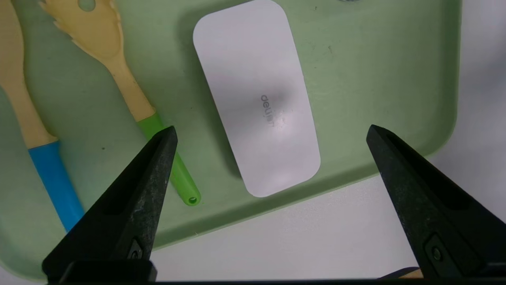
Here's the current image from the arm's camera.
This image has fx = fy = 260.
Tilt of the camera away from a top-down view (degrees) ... 21
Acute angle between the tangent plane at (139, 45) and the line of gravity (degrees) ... 90
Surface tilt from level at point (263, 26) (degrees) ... 7
